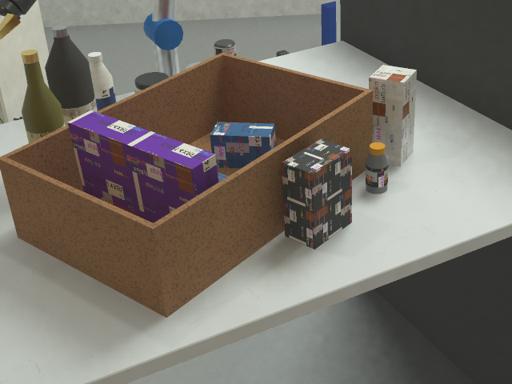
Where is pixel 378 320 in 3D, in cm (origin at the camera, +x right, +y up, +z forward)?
(37.5, -39.2, 241.6)

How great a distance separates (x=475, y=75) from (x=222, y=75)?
57.6 cm

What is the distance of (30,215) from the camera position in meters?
1.420

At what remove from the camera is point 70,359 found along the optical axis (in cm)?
119.3

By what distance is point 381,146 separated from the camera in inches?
59.75

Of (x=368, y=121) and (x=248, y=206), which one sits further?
(x=368, y=121)

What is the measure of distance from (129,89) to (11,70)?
1490 mm

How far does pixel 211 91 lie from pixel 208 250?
1.915 feet

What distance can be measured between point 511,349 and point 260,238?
90.2 cm

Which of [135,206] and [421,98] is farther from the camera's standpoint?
[421,98]

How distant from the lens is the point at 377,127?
1.619 metres

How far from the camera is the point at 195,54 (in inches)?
175.90

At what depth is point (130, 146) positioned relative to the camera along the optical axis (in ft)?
4.418

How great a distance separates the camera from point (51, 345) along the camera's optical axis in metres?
1.224

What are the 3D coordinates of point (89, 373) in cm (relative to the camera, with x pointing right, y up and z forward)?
(-24.5, -26.7, 116.5)

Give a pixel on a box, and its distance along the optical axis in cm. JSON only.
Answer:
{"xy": [138, 166], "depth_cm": 135.9}

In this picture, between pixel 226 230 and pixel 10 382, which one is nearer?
pixel 10 382

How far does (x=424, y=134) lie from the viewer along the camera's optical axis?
1.753m
